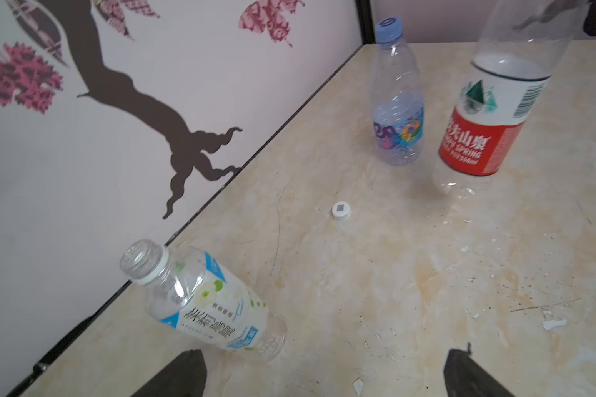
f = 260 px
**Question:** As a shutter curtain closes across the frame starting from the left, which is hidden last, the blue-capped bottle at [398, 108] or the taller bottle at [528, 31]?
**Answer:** The taller bottle.

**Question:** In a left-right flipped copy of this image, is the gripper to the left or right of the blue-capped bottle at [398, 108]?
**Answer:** Right.

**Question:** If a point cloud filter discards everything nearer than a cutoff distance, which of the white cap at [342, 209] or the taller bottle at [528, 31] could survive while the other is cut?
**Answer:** The white cap.

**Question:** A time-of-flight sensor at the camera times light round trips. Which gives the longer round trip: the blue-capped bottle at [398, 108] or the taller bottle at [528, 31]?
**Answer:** The blue-capped bottle.

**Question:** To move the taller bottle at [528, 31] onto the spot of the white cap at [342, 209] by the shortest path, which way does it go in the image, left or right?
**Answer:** Left.

